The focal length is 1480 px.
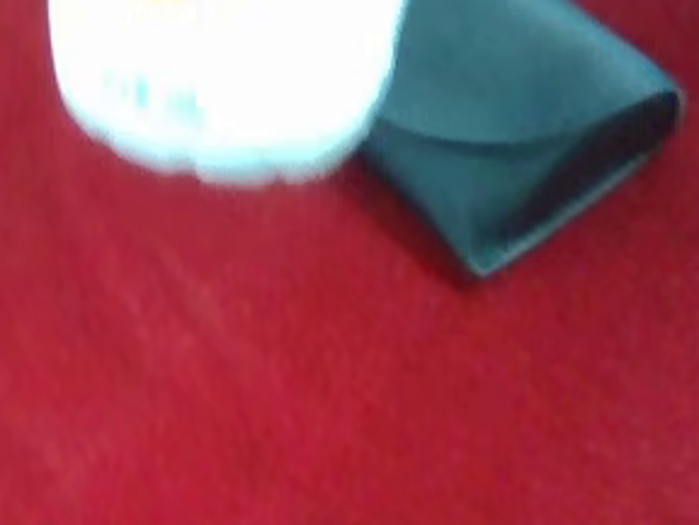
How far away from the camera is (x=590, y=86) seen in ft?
1.325

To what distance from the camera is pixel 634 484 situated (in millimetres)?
400

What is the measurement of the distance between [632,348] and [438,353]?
0.171 ft

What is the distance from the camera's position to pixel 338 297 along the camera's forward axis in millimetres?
419

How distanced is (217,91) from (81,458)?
244mm

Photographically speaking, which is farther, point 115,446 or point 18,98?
point 18,98

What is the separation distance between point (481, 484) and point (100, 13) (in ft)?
0.809

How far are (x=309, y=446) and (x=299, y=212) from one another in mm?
69

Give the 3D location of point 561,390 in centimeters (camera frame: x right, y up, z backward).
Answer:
(5.7, -3.5, -40.9)

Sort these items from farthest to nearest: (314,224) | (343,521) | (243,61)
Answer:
1. (314,224)
2. (343,521)
3. (243,61)

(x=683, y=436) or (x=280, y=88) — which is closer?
(x=280, y=88)

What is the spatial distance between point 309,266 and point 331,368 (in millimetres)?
31

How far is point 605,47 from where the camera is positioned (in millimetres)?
407

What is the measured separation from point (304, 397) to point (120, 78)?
23.6cm

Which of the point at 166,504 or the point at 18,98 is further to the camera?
the point at 18,98

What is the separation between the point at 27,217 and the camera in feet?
1.405

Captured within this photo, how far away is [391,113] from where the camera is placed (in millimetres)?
422

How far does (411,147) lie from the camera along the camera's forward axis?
419 mm

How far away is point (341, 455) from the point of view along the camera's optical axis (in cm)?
40.2

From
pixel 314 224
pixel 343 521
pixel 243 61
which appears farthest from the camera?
pixel 314 224

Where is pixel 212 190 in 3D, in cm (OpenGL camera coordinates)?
(-4.0, 2.1, -43.1)

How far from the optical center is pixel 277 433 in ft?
1.327

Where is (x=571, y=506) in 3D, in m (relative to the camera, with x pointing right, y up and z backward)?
(0.059, -0.065, -0.398)
